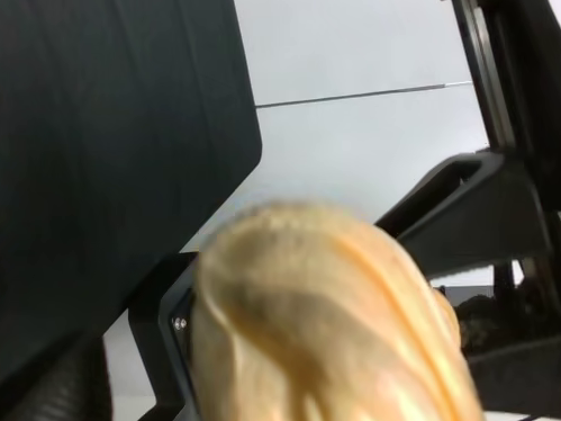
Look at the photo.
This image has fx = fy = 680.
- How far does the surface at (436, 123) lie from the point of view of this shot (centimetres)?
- 78.7 cm.
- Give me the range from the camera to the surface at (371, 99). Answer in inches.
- 30.8 in.
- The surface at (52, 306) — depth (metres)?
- 0.411 m.
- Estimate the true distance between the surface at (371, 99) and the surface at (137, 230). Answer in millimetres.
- 377 mm.
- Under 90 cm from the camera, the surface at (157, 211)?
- Yes.
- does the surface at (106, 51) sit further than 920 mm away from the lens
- No.
